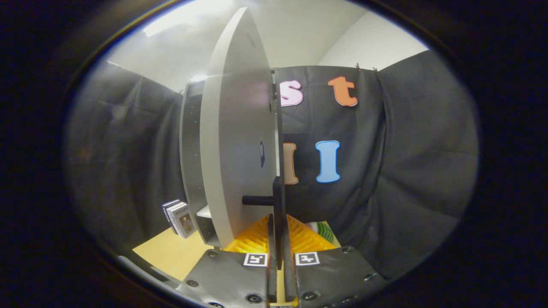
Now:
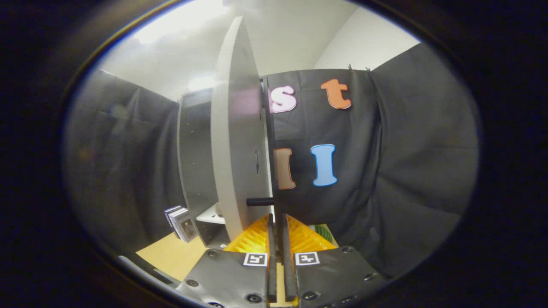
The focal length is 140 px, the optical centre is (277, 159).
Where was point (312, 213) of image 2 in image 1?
[314, 209]
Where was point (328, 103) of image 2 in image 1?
[334, 100]
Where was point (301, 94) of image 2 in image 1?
[308, 89]
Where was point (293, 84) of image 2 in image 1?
[299, 78]
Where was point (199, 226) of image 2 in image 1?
[199, 221]
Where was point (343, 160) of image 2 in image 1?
[347, 158]
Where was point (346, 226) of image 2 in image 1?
[347, 223]
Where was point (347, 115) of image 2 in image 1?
[353, 113]
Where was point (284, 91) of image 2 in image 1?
[291, 86]
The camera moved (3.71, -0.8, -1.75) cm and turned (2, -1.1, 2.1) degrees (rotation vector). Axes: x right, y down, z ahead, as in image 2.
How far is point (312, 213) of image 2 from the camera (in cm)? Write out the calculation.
Match in image 1: (314, 209)
Lens distortion: too large to triangulate
Depth by eye ≈ 89.0 cm
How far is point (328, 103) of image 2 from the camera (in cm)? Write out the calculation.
Match in image 1: (334, 100)
Lens distortion: too large to triangulate
Depth by eye ≈ 75.9 cm
